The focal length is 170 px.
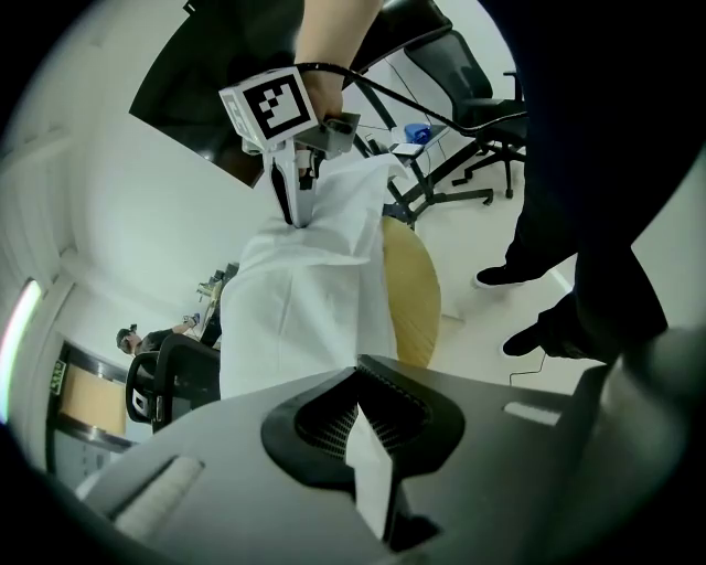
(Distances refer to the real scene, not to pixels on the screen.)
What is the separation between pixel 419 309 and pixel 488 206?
44.37 inches

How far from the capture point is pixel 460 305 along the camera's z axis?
0.817m

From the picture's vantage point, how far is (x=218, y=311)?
98.2cm

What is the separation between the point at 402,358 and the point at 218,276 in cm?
159.8

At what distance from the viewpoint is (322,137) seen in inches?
5.98

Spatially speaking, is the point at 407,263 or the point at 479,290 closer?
the point at 407,263

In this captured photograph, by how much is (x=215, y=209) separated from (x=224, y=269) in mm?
584

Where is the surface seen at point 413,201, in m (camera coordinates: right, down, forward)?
(0.482, -0.640, 1.299)

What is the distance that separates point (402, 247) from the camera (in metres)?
0.300

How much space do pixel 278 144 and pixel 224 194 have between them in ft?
3.857

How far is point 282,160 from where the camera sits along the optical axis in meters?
0.168

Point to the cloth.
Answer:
(370, 469)

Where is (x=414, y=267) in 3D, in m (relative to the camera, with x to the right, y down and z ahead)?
(0.101, -0.016, 0.280)

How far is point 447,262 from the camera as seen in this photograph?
951 millimetres

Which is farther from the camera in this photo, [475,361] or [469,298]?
[469,298]

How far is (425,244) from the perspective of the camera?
1.087m

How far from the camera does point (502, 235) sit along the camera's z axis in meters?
0.780

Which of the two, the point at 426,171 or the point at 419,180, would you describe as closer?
the point at 419,180
